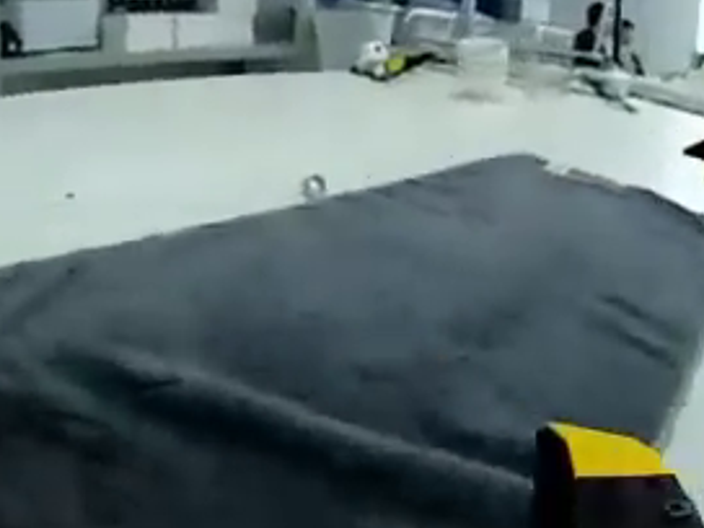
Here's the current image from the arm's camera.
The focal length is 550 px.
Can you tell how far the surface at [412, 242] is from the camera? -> 40.9 centimetres
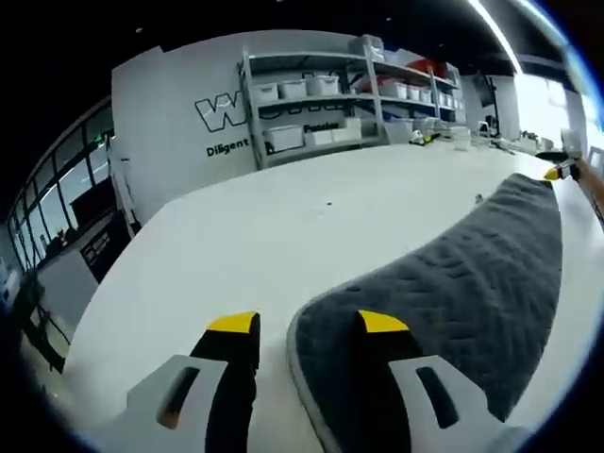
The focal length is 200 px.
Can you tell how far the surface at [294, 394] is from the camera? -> 9.0 centimetres
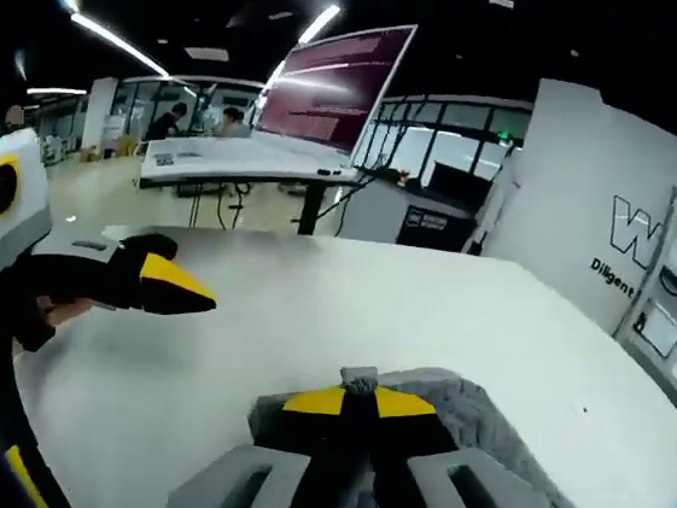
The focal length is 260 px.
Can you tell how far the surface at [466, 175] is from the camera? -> 314.1 centimetres
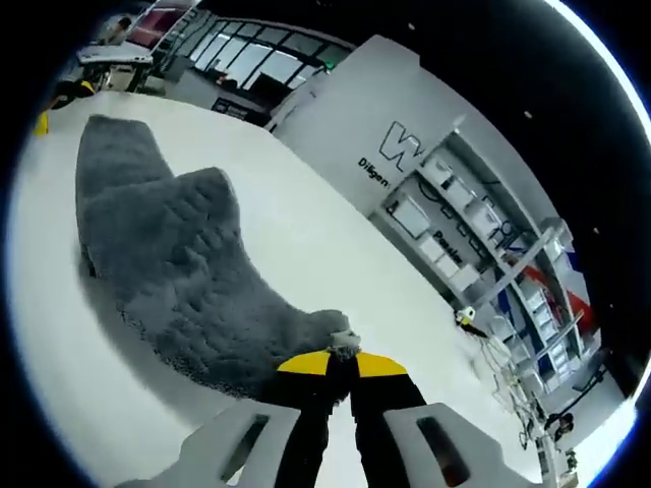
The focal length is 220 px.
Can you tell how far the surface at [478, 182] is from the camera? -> 210.4 centimetres
